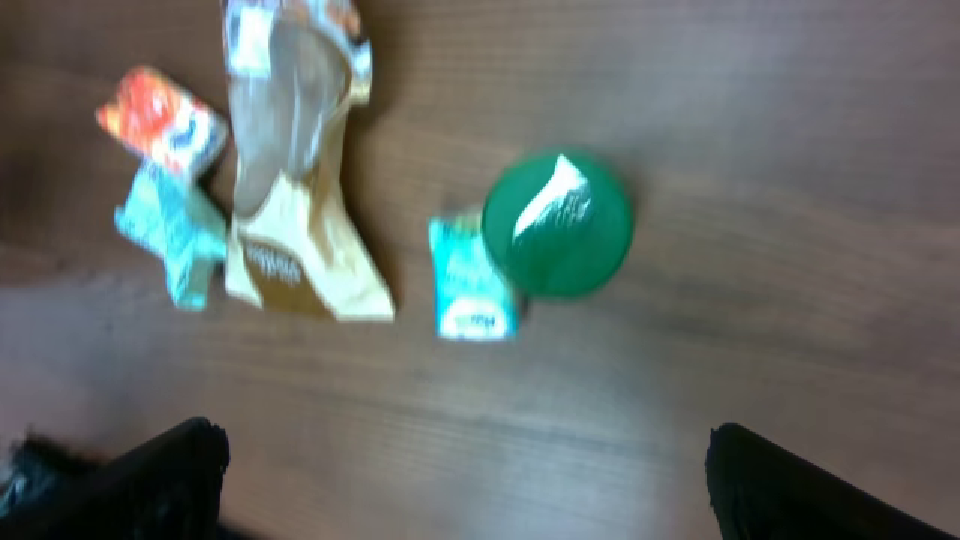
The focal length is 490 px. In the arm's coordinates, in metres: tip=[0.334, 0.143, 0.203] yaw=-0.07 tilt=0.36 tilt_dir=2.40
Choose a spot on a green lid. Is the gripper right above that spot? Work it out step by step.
Green lid: at (558, 212)
Going straight down, the gripper lands at: (560, 291)
Gap right in the picture ≈ -0.001 m
Gap up in the picture ≈ 0.035 m
Picture right, in the arm's axes = (cos(yaw), sin(yaw)) = (cos(-0.07), sin(-0.07)) = (0.998, -0.070)
Picture up, in the arm's axes = (-sin(yaw), cos(yaw)) = (0.070, 0.998)
Move = gap right × picture right + gap up × picture up = -0.001 × (0.998, -0.070) + 0.035 × (0.070, 0.998) = (0.001, 0.035) m
Goal = tip + move = (0.334, 0.143) + (0.001, 0.035) = (0.335, 0.178) m
Distance to move = √(0.001² + 0.035²) = 0.035 m
Lined up (within 0.02 m)? 0.035 ≥ 0.02, so no
